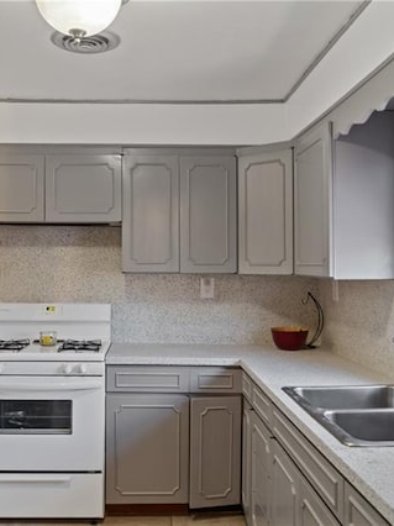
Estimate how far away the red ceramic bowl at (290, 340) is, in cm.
299.6
